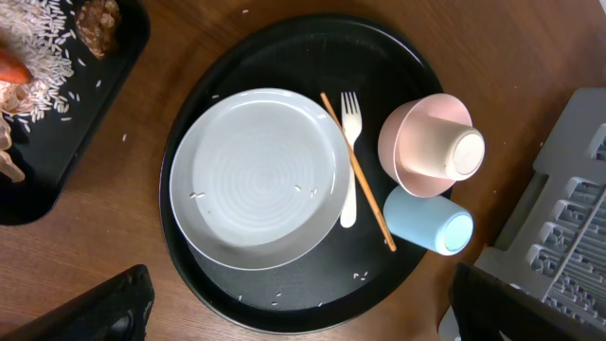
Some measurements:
Query: distance from camera to the shallow black tray at (66, 124)? Use inches. Return JSON.
Result: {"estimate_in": 9.6}
Query: Which of point (509, 229) and point (130, 58) is at the front, depth-wise? Return JSON.
Result: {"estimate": "point (130, 58)"}
Query: the depth at point (273, 242)? Use inches. Return JSON.
Result: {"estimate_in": 13.7}
Query: What's the camera depth reading for point (577, 103)? Use inches. Return JSON.
Result: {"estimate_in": 20.2}
